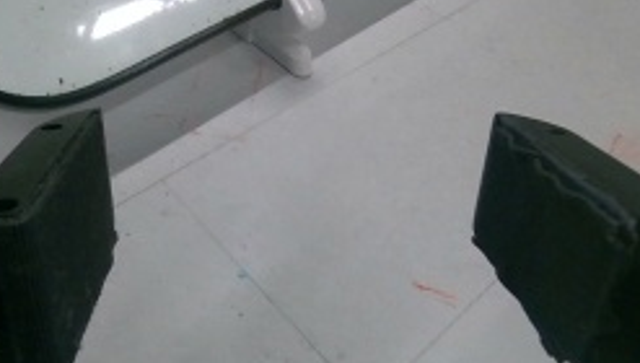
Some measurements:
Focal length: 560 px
How much more remote from the camera is the surface at x=275, y=136 than the surface at x=130, y=361?
Answer:
Around 5.8cm
How much more remote from the camera is the surface at x=369, y=86 than the surface at x=314, y=224?
Answer:
Around 4.4cm
How much more remote from the camera is the surface at x=576, y=105 than the surface at x=1, y=185?
Answer:
Around 16.3cm
Camera-to-surface at x=180, y=81 range?
Answer:
Around 21.0cm
How far is it from the surface at x=275, y=136 over to the surface at x=180, y=81?
Answer:
Around 4.4cm
What is the Euclidean distance between the surface at x=369, y=86 and the surface at x=314, y=224?
Answer:
Around 7.0cm
